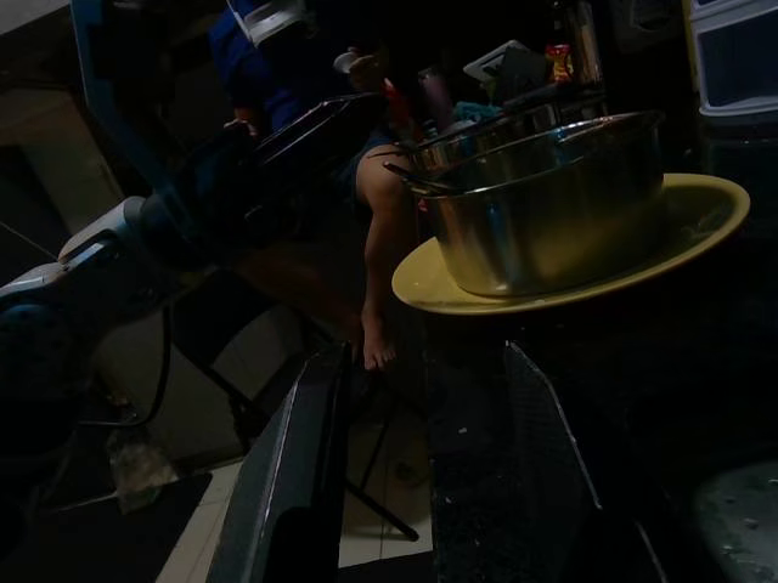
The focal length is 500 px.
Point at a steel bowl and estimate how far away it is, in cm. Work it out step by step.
Position in the image: (557, 209)
Edges: (440, 245), (662, 178)
Size in the image = sqrt((662 - 440)^2 + (245 - 178)^2) = 232 px
True size: about 12.1 cm
Depth = focal length * true size / size in the image = 500 * 12.1 / 232 = 26.1 cm
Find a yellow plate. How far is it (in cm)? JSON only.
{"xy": [709, 207], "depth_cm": 26.6}
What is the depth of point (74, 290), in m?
0.265
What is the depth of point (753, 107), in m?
0.475
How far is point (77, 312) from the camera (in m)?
0.268
